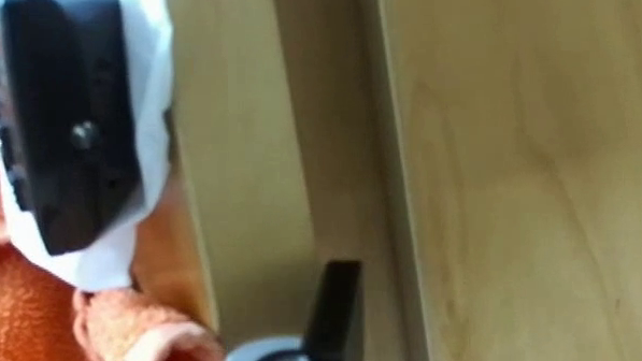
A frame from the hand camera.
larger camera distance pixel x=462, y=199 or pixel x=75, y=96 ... pixel x=462, y=199
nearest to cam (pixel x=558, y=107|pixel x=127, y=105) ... pixel x=127, y=105
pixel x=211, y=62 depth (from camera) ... 14.5 cm
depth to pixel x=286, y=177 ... 15.5 cm
